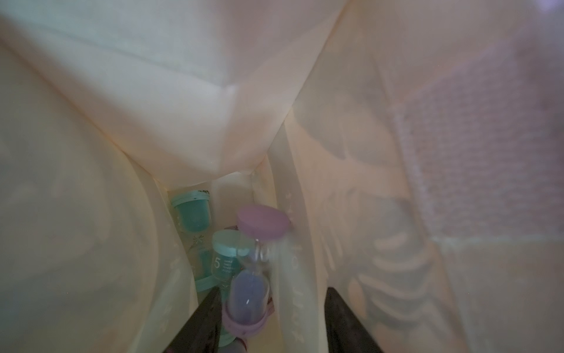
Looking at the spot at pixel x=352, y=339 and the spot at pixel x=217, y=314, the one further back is the spot at pixel x=217, y=314.
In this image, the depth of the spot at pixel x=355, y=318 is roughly 7cm.
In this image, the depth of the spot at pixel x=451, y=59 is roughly 4cm.
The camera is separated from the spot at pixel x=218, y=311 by 9cm.
